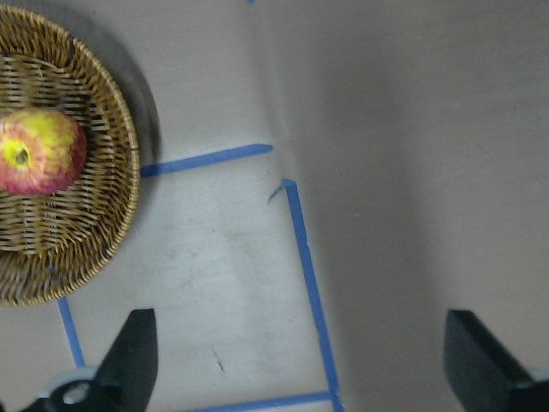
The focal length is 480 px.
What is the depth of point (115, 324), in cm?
45.8
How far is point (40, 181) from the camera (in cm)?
37.5
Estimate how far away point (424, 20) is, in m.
0.382
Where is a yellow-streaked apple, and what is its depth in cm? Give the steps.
Location: (36, 148)
Edge pixels: (35, 108), (35, 194)
Span in pixels = 194 - 108 = 86 px
Actual span: about 7.0 cm
Depth = focal length * actual span / span in pixels = 480 * 7.0 / 86 = 39.1 cm
